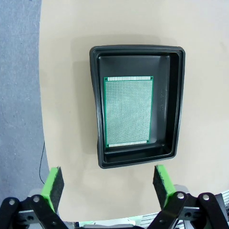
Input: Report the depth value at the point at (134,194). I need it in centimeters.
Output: 34.9 cm.
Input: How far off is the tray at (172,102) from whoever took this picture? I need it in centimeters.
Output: 26.9 cm.
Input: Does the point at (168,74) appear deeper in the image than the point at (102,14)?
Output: Yes.
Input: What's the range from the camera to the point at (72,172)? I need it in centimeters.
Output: 30.1 cm.
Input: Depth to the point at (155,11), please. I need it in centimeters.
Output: 23.5 cm.
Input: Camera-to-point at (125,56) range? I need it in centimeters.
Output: 24.2 cm.
